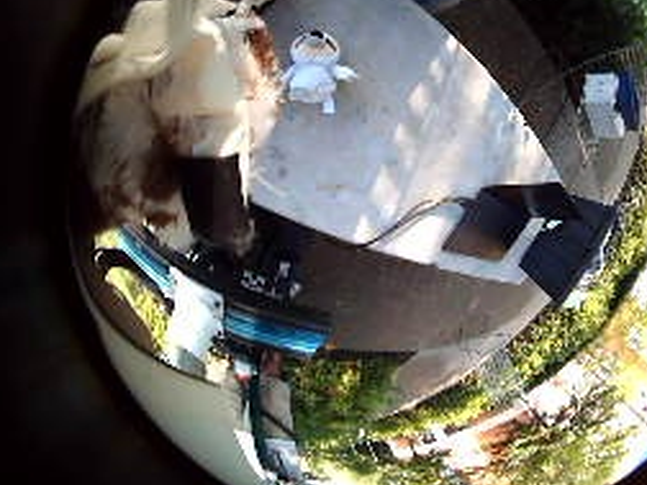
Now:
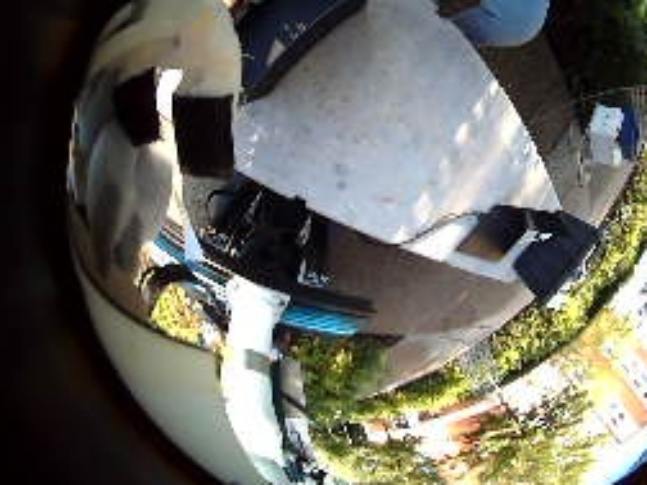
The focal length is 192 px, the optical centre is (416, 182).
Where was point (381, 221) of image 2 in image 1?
[337, 215]
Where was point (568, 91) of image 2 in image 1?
[555, 65]
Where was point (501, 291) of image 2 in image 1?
[515, 295]
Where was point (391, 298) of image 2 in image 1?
[393, 313]
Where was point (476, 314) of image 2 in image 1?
[491, 321]
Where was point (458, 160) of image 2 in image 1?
[420, 132]
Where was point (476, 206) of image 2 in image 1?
[457, 190]
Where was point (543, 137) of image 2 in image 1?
[538, 118]
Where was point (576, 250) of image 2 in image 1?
[590, 237]
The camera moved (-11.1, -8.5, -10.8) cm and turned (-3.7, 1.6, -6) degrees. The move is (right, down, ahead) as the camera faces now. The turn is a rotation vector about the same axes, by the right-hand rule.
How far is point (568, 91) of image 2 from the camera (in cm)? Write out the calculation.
Same point in image 1: (555, 65)
Lens distortion: too large to triangulate
Depth ≈ 124.2 cm
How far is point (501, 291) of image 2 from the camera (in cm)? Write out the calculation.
Same point in image 1: (515, 295)
Lens distortion: too large to triangulate
Depth ≈ 232.4 cm
